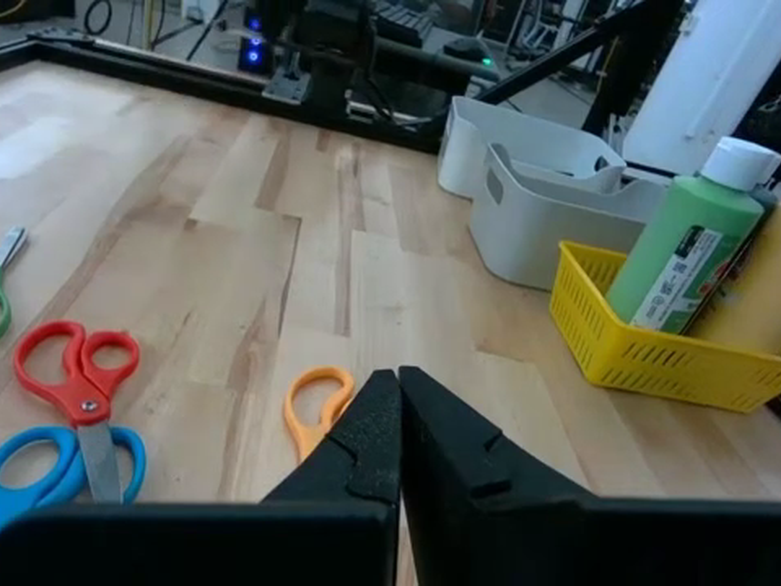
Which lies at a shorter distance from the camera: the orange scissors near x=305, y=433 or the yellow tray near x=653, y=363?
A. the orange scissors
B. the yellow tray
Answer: A
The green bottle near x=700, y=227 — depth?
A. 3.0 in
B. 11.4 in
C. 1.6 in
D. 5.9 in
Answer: B
